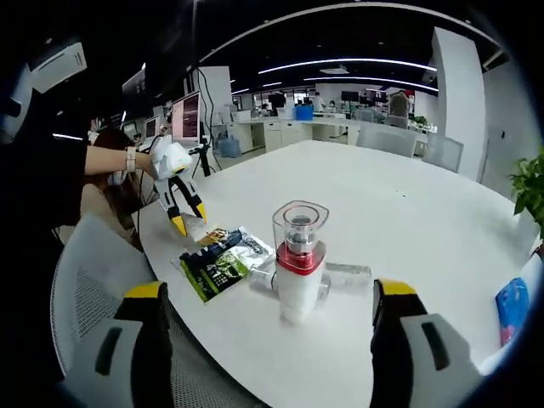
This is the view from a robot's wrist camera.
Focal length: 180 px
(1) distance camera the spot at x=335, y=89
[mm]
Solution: about 4502 mm
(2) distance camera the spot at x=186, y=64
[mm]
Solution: about 406 mm
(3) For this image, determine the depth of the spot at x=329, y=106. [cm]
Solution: about 462.8 cm
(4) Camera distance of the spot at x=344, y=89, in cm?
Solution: about 436.8 cm
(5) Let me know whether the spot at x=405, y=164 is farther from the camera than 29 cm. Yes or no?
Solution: yes
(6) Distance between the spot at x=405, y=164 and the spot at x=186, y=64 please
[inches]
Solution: about 40.0 in
